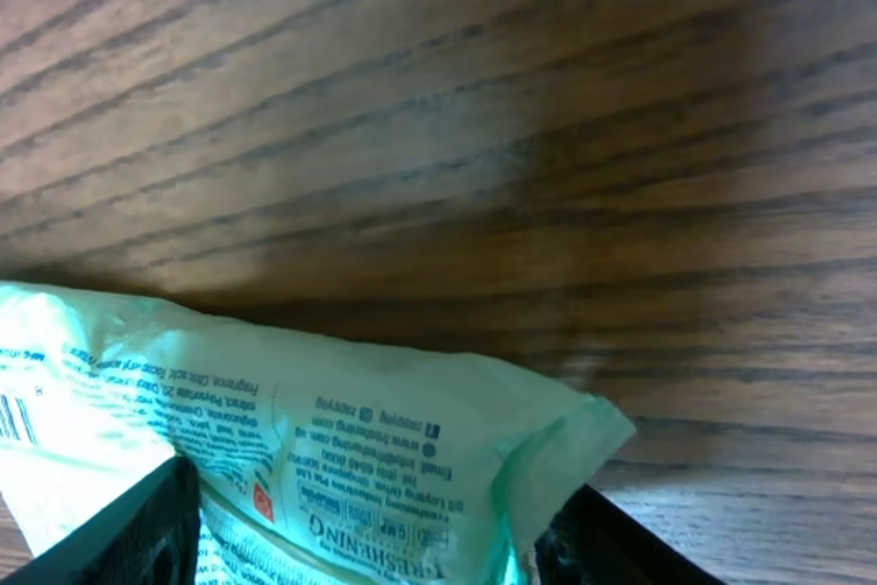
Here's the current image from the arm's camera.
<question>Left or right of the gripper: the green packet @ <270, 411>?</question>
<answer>Looks like left.</answer>
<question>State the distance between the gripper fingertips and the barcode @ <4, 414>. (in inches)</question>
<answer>I estimate 3.4 inches.</answer>
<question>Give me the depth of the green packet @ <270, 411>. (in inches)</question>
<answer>About 3.2 inches from the camera.</answer>
